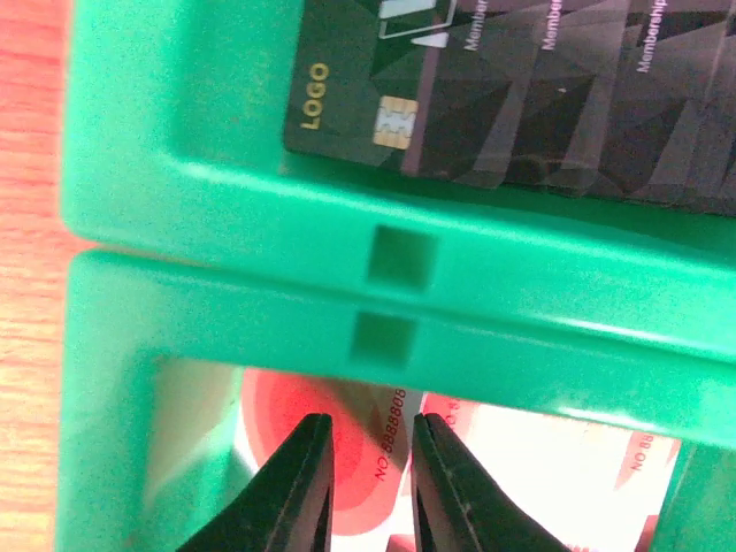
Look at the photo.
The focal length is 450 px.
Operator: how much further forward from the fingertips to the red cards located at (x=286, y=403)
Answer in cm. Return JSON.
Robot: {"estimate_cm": 2.1}
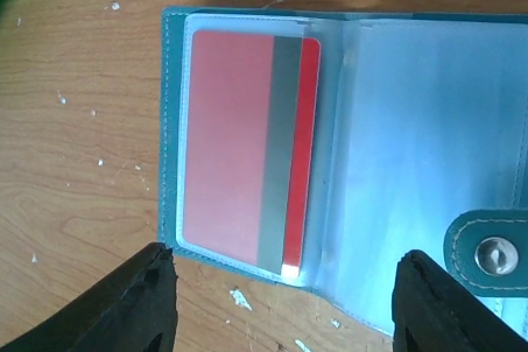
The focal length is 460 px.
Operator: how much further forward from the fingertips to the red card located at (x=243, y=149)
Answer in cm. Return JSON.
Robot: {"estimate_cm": 7.1}
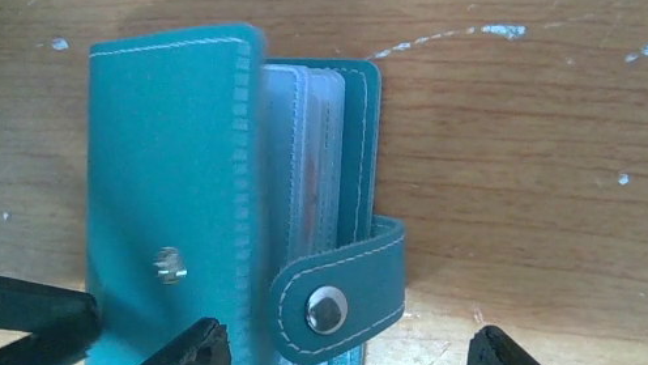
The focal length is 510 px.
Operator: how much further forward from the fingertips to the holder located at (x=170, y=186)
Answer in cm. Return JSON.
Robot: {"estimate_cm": 2.8}
